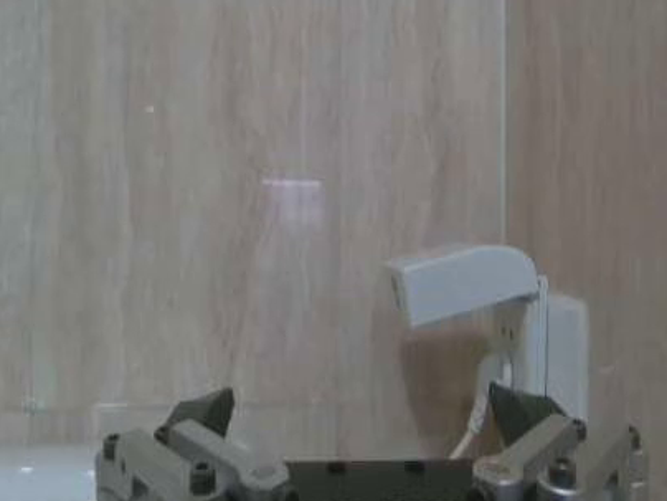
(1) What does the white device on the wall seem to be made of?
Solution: It seems to be made of plastic.
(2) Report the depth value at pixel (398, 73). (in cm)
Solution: Close to 51.7 cm.
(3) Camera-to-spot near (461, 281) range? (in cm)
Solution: The spot near (461, 281) sits about 41.0 cm away.
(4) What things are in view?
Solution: A tan streaked wall, a white wall-mounted device with a cord, a white surface, and gripper fingers.
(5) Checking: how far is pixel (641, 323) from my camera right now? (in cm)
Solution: I'd estimate 35.9 cm.
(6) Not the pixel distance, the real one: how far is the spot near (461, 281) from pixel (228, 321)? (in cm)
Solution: About 20.5 cm.
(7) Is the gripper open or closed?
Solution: The gripper is open.
